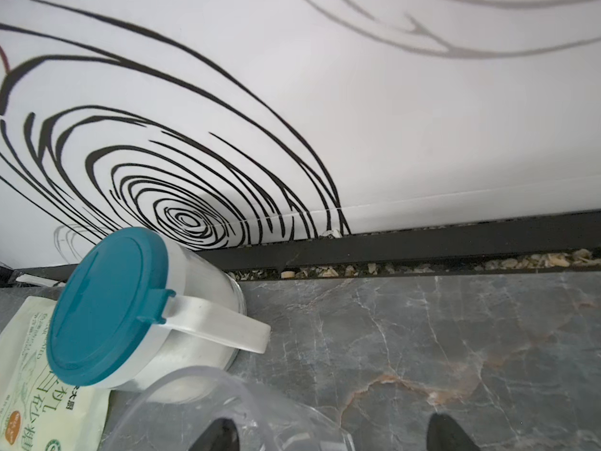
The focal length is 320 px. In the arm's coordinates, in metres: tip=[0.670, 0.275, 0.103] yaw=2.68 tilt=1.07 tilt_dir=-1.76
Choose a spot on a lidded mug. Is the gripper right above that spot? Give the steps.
Lidded mug: at (105, 305)
Where the gripper would land: (402, 440)
Offset right in the image ~ -0.130 m
Offset up in the image ~ 0.058 m
Image right, in the arm's axes = (cos(yaw), sin(yaw)) = (cos(2.68), sin(2.68)) = (-0.895, 0.445)
Image up, in the arm's axes = (-sin(yaw), cos(yaw)) = (-0.445, -0.895)
Move = offset right * image right + offset up * image up = -0.130 * (-0.895, 0.445) + 0.058 * (-0.445, -0.895) = (0.091, -0.110) m
Target = tip + move = (0.670, 0.275) + (0.091, -0.110) = (0.761, 0.165) m
Distance to move = sqrt(0.091**2 + (-0.110)**2) = 0.143 m
Lined up (within 0.02 m)? 0.143 >= 0.02, so no
